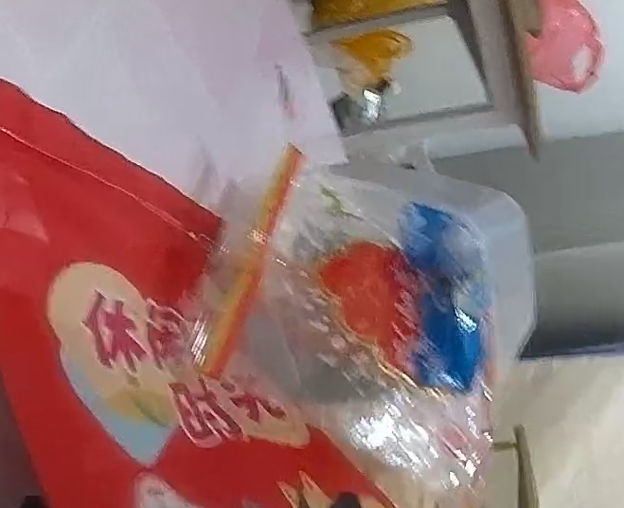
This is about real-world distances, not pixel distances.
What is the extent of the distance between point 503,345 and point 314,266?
0.10 m

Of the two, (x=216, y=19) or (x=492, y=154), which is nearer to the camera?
(x=216, y=19)

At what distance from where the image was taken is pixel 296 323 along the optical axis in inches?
7.47

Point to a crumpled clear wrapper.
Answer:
(382,320)

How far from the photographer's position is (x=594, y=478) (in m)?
1.68

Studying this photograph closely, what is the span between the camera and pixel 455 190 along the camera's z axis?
0.25 metres

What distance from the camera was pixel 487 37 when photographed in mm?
760

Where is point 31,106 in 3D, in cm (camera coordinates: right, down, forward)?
(-7.4, -4.3, 14.4)

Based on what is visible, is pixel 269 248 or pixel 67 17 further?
pixel 269 248

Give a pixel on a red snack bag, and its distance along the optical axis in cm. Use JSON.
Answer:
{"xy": [116, 330], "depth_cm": 14.9}

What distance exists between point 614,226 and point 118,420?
6.764 feet

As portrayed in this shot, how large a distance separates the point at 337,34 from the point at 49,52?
1.25 meters

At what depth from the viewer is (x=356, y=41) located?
168.1cm

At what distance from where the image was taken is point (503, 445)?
5.280 ft

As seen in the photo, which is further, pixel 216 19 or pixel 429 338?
pixel 216 19

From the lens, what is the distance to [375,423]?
0.20 meters

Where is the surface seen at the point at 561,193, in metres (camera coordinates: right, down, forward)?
(0.936, -0.254, 2.041)

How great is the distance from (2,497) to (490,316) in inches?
7.32

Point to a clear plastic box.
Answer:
[495,216]

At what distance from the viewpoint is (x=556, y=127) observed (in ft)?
7.36
